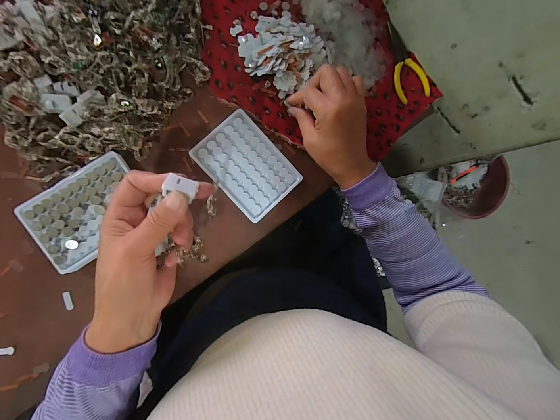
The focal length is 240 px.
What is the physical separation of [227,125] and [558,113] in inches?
15.51

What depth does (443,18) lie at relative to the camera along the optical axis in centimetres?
29.9

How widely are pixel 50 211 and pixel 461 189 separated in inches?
59.14

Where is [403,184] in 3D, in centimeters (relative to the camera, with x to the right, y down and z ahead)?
(56.8, -11.8, 108.5)

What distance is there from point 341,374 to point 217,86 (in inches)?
13.95

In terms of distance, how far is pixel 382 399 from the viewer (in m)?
0.177

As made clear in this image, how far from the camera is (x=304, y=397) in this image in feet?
0.631

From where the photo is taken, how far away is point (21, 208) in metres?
0.275

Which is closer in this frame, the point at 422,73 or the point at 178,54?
the point at 178,54

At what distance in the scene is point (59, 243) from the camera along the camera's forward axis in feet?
0.921

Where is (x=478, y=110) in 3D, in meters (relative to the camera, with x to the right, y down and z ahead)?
(0.281, -0.141, 0.333)

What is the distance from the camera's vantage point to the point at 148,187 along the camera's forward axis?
21.2cm

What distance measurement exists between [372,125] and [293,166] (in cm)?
13.7

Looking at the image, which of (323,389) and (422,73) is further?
(422,73)

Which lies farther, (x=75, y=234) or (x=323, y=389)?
(x=75, y=234)

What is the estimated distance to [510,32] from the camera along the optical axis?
0.837 ft

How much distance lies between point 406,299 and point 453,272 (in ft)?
0.248

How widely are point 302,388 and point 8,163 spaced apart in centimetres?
42.8

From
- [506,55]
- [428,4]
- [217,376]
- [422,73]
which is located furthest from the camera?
[422,73]

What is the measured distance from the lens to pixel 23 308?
0.295 meters

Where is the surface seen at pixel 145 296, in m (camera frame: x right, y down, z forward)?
(-0.117, 0.075, 0.205)

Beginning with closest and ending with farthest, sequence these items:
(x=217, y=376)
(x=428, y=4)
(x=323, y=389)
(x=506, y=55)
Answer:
(x=323, y=389), (x=217, y=376), (x=506, y=55), (x=428, y=4)

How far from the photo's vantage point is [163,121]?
31.6 centimetres
